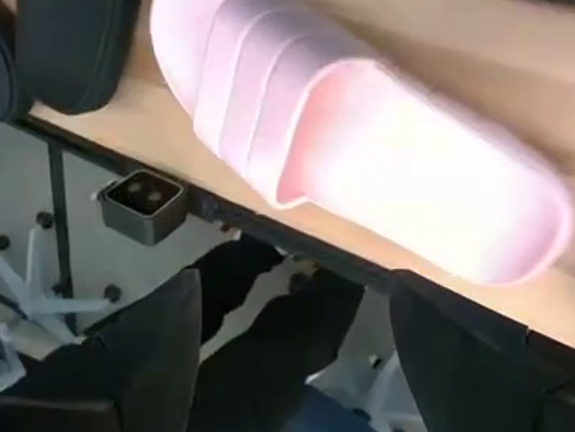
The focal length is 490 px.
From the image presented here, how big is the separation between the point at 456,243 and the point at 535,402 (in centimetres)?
23.2

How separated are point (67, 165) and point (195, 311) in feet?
5.624

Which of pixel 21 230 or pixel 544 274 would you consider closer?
pixel 544 274

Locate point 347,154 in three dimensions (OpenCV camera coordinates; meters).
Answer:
(0.033, -0.034, 0.275)

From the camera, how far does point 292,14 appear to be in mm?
238

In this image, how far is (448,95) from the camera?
0.257m

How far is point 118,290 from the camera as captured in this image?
181.3 cm

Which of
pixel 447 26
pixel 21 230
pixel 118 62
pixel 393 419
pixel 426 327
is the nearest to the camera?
pixel 426 327

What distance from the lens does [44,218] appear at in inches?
69.77

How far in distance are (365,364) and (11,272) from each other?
4.594 feet

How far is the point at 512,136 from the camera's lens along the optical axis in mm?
251

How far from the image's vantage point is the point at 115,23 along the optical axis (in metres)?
0.295

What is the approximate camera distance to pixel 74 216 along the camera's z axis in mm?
1732

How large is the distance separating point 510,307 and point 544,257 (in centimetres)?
5.6

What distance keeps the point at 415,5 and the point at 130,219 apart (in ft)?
0.713

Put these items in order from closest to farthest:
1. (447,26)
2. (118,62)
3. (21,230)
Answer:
1. (447,26)
2. (118,62)
3. (21,230)

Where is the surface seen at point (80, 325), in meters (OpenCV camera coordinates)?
(-0.840, 0.444, 1.956)

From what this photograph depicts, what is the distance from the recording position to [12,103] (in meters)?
0.360

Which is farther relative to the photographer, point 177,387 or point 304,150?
point 304,150

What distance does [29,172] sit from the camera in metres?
1.734

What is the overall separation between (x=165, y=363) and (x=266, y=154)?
0.181 meters

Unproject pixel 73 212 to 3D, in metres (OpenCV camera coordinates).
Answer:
(-0.772, -0.013, 1.727)

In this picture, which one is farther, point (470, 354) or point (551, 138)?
point (551, 138)
